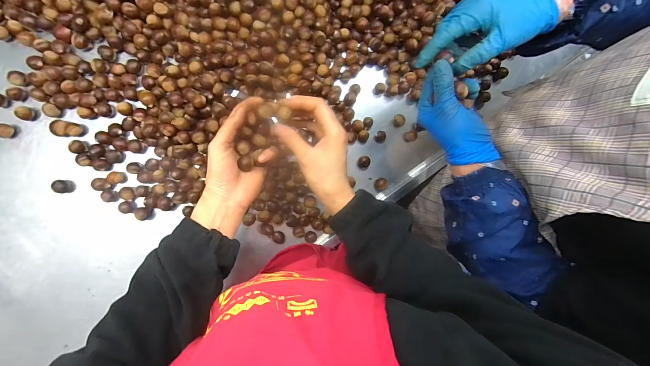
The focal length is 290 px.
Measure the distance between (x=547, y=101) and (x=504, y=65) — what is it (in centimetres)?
28.6

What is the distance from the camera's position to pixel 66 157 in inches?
19.18

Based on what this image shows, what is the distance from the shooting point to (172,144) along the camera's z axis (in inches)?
19.13

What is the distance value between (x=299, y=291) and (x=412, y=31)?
50.5 cm

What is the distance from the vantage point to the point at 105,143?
0.476 metres

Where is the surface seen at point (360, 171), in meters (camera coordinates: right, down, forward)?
(0.070, -0.023, 0.564)

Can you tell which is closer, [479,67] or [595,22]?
[595,22]

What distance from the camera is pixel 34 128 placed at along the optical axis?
47.5cm

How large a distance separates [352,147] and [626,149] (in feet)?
1.226

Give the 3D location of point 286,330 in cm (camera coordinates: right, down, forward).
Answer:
(-2.9, 11.1, 21.6)

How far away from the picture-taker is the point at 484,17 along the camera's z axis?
1.111 feet

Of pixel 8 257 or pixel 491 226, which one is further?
pixel 8 257

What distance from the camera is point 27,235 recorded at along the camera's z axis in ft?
1.542

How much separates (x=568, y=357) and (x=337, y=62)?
1.661 feet

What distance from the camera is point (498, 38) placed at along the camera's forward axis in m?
0.342

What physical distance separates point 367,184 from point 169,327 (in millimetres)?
388

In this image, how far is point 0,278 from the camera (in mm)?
468

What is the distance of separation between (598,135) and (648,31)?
5.97 inches

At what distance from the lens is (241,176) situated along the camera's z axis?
15.00 inches

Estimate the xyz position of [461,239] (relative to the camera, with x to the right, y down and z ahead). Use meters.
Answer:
(0.187, 0.078, 0.393)

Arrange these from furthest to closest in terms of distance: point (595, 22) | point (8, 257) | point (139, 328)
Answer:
point (8, 257)
point (595, 22)
point (139, 328)

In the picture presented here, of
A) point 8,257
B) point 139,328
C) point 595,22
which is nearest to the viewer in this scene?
point 139,328

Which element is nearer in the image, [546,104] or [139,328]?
[139,328]
